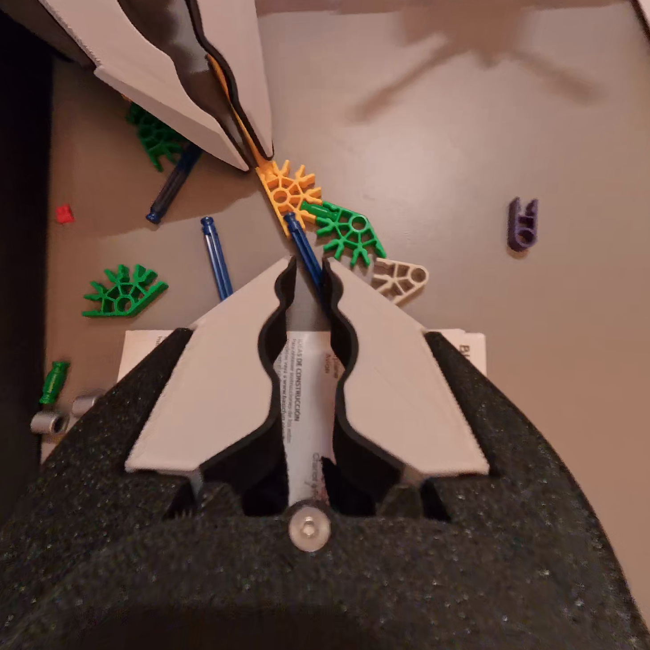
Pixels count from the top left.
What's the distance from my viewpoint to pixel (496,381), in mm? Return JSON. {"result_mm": 153}
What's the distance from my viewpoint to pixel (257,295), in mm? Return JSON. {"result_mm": 108}
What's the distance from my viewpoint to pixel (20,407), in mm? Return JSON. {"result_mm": 145}
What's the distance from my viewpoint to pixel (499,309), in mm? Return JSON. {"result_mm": 157}
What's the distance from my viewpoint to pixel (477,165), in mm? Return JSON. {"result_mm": 167}
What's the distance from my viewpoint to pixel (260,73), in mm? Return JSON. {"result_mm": 134}
